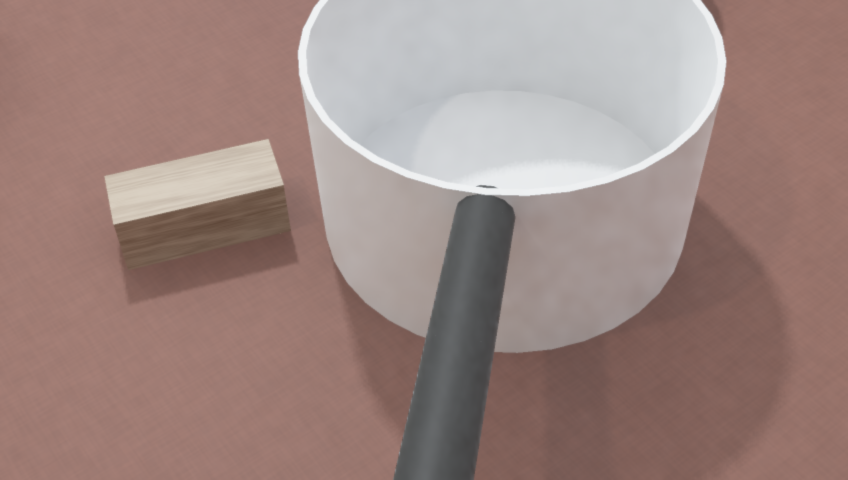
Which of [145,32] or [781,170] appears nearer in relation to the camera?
[781,170]

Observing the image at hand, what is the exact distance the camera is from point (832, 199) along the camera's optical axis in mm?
540

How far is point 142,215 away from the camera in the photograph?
0.503 meters

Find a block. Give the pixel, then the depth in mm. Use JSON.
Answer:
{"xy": [197, 204], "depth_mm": 506}

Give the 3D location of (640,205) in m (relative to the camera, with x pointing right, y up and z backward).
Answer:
(0.081, 0.013, -0.437)

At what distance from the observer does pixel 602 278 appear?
1.510 feet

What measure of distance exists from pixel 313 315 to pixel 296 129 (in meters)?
0.119

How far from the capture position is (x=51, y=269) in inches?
20.57

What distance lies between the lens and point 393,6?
53.5cm

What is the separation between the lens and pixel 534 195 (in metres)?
0.414

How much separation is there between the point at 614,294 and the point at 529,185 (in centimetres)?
9.1

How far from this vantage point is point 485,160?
0.557 metres

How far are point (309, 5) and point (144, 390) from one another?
263mm

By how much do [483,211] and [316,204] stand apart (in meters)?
0.157

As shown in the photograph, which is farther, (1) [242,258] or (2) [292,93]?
(2) [292,93]

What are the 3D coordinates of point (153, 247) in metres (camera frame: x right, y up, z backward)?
(-0.119, -0.003, -0.516)

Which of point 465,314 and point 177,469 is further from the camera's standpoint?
point 177,469

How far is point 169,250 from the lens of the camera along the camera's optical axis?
0.520 metres
